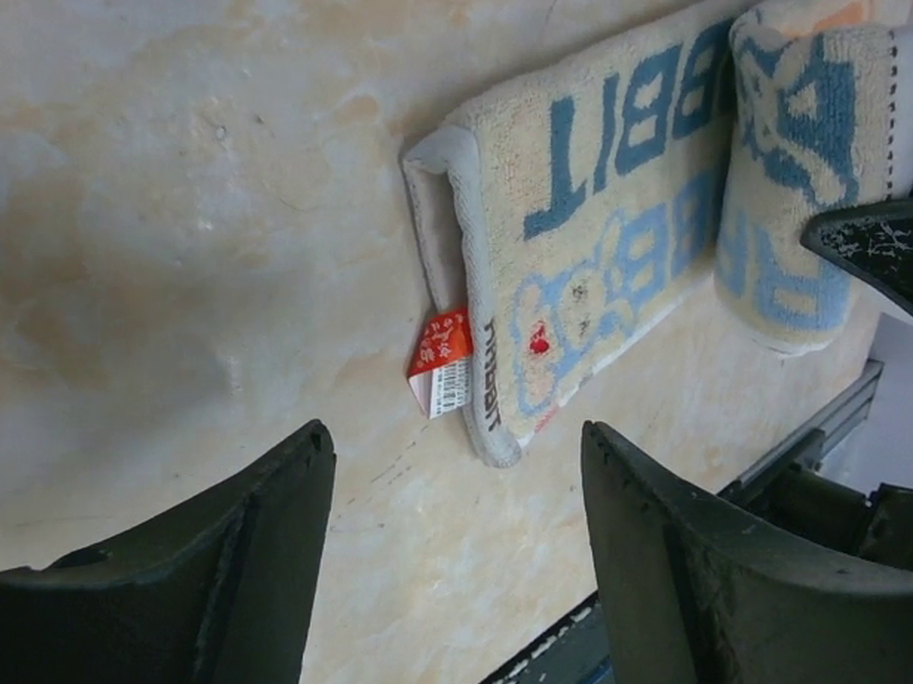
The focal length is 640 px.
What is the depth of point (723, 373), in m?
0.393
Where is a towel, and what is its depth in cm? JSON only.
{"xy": [836, 100], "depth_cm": 19.0}
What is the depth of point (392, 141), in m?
0.170
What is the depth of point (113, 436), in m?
0.142
